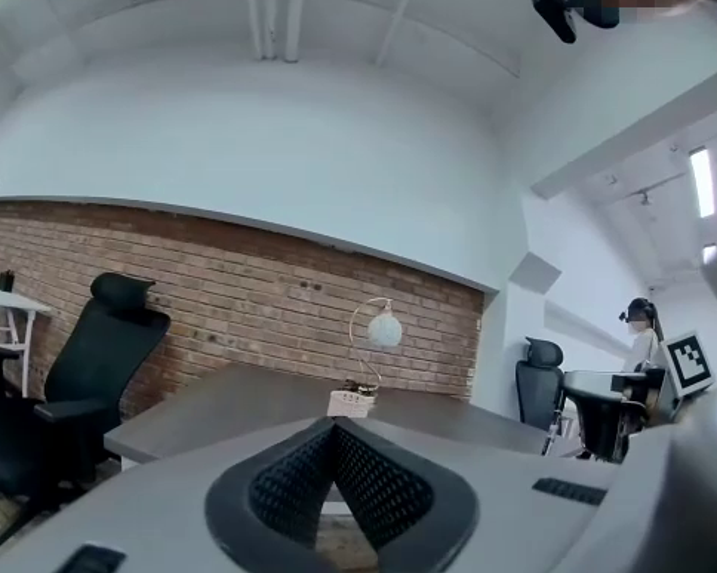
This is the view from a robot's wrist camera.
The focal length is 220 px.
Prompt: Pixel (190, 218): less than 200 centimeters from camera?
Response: yes

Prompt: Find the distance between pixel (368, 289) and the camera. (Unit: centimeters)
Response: That's 120.2 centimeters.

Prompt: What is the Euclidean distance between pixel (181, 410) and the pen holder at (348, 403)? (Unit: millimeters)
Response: It's about 356 millimeters.

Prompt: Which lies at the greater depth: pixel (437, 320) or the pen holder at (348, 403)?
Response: Pixel (437, 320), I'd say.

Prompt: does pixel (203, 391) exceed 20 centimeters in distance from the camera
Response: yes

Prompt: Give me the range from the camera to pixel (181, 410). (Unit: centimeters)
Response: I'd estimate 33.6 centimeters.

